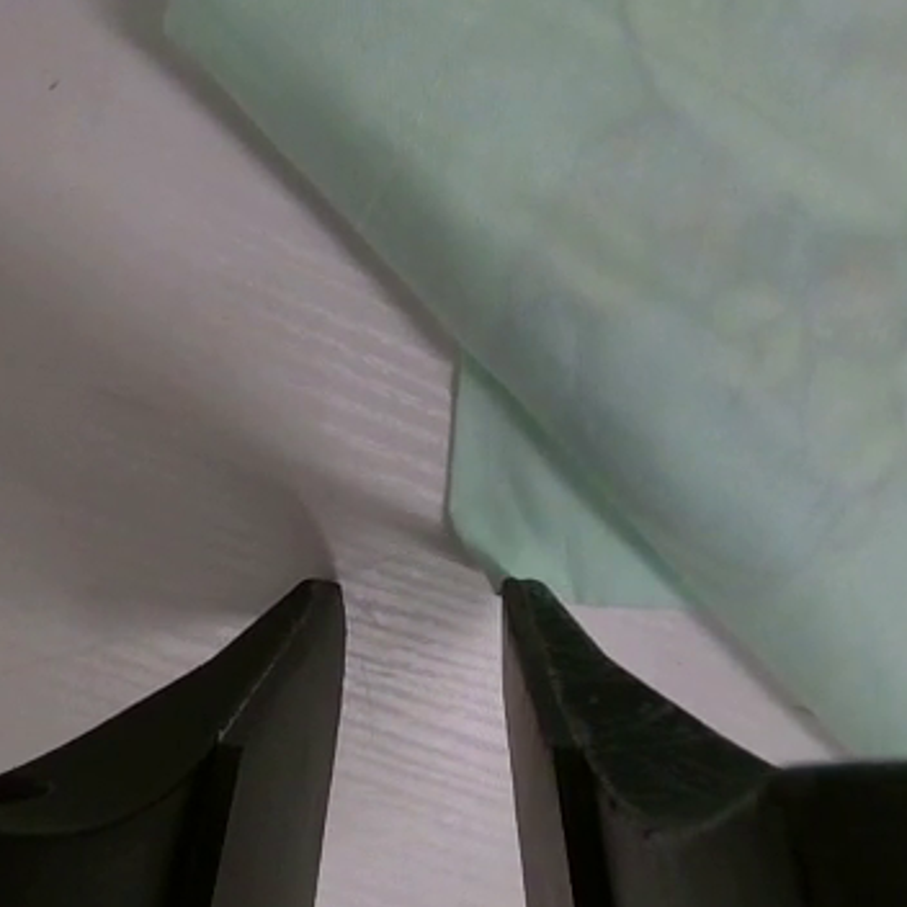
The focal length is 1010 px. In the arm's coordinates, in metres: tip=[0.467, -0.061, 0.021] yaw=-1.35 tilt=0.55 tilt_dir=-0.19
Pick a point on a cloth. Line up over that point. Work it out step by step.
Cloth: pixel (823, 181)
Going straight down, the gripper lands at: (413, 590)
Offset right in the image ≈ 0.059 m
Offset up in the image ≈ 0.057 m
Image right, in the arm's axes = (cos(yaw), sin(yaw)) = (cos(-1.35), sin(-1.35)) = (0.219, -0.976)
Image up, in the arm's axes = (-sin(yaw), cos(yaw)) = (0.976, 0.219)
Move = offset right × image right + offset up × image up = 0.059 × (0.219, -0.976) + 0.057 × (0.976, 0.219) = (0.069, -0.045) m
Target = tip + move = (0.467, -0.061) + (0.069, -0.045) = (0.536, -0.106) m
Length of the move = √(0.069² + (-0.045)²) = 0.082 m
Lined up before moving (within 0.02 m)? 0.082 ≥ 0.02, so no
